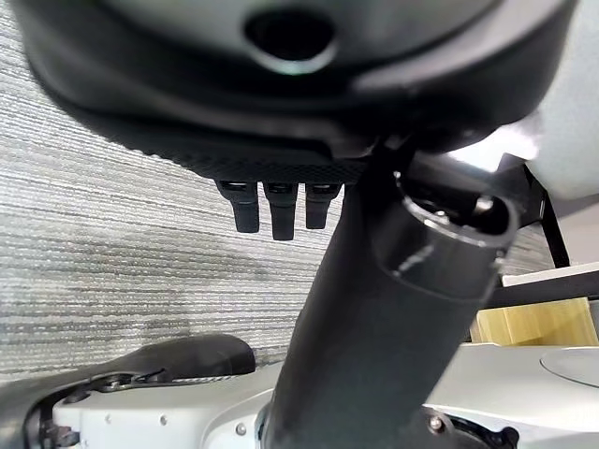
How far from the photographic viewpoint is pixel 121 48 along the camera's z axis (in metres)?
0.041

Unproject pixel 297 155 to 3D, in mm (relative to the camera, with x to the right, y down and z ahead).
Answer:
(-3, -17, 61)

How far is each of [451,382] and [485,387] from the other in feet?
0.044

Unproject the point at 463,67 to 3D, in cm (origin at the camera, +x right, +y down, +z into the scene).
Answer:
(2.4, -2.6, 4.4)

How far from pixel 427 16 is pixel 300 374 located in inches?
2.92

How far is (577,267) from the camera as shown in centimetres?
28.5

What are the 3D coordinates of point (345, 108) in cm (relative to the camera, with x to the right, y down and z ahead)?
(0.6, -2.2, 4.9)

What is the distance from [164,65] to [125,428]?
175mm

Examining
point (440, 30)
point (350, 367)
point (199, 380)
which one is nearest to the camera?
point (440, 30)

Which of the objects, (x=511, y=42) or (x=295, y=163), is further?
(x=295, y=163)

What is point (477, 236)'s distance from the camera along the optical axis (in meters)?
0.048

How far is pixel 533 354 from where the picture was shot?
16.8 centimetres

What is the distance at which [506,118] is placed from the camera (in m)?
0.055

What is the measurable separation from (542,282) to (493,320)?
0.086 m

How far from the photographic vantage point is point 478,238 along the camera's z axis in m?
0.047

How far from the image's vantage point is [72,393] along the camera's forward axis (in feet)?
0.519

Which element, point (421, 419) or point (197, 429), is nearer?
point (421, 419)

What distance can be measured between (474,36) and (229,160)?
0.050m

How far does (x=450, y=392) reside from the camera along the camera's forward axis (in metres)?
0.119

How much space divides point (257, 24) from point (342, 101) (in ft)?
0.054

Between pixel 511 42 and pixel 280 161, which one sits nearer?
pixel 511 42

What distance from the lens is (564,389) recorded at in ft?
0.374

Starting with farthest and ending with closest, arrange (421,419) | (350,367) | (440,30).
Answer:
(421,419) → (350,367) → (440,30)
